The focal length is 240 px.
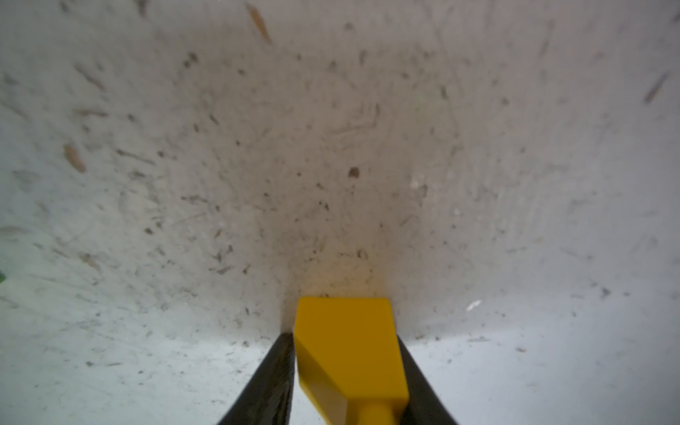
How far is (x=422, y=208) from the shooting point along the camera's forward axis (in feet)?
0.212

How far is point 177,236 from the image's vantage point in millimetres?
69

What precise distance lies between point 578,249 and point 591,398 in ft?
0.356

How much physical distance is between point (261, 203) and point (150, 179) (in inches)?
1.10

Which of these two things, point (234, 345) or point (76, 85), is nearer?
point (76, 85)

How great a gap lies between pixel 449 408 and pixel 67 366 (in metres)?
0.183

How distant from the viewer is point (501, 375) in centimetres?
10.9

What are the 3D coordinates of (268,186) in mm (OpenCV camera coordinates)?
(-18, -7, 61)

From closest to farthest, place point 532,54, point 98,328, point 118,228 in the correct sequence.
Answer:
point 532,54
point 118,228
point 98,328

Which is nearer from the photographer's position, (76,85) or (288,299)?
(76,85)

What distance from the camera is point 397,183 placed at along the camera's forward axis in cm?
6.1

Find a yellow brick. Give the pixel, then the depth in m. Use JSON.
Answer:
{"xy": [350, 354], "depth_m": 0.069}

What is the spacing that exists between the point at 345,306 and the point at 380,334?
14 millimetres

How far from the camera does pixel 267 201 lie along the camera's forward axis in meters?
0.063

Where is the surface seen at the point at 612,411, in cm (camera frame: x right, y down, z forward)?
(14.9, 10.1, 12.9)

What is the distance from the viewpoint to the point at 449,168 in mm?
59

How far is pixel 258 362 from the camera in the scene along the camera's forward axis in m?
0.103

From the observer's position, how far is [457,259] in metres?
0.074
